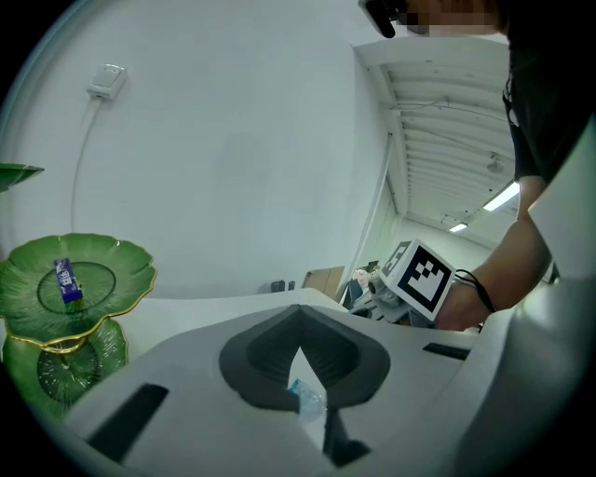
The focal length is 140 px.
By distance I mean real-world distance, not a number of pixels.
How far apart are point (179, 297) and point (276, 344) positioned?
0.532 meters

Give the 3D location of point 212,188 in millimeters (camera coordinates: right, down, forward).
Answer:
(-261, -147, 384)

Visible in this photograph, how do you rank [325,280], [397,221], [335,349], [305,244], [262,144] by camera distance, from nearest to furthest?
[335,349] → [262,144] → [305,244] → [325,280] → [397,221]

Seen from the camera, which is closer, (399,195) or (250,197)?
(250,197)

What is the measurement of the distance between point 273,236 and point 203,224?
292mm

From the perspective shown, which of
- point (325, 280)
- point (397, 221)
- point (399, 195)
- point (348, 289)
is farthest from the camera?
point (397, 221)

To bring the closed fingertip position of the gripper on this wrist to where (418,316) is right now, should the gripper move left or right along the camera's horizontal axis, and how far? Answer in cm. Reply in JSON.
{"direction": "right", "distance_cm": 10.9}

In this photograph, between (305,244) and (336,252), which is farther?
(336,252)

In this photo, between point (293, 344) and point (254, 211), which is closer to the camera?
point (293, 344)

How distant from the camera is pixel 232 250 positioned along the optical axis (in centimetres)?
49.5

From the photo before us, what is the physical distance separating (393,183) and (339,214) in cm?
243.8

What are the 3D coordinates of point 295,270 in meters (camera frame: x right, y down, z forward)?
(-0.011, 0.202, 0.811)

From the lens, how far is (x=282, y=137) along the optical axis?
0.484 metres

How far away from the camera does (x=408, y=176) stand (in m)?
2.358

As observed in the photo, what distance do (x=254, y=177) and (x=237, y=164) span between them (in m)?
0.078

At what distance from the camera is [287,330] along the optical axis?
81mm

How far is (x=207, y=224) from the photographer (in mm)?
406

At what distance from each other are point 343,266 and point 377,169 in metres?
1.114

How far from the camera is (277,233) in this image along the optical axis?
0.631 meters

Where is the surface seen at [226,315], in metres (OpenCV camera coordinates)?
(-0.181, 0.203, 0.311)

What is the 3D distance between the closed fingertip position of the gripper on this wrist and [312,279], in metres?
0.906

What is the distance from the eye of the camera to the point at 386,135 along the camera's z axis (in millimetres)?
1325

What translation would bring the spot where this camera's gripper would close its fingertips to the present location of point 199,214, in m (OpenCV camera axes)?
(-0.309, -0.120, 0.271)

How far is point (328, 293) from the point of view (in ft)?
4.203

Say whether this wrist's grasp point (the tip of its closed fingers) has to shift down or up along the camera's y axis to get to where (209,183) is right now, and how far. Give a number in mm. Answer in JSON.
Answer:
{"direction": "up", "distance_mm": 215}

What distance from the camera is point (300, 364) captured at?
0.771 feet

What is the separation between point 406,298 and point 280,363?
0.121 m
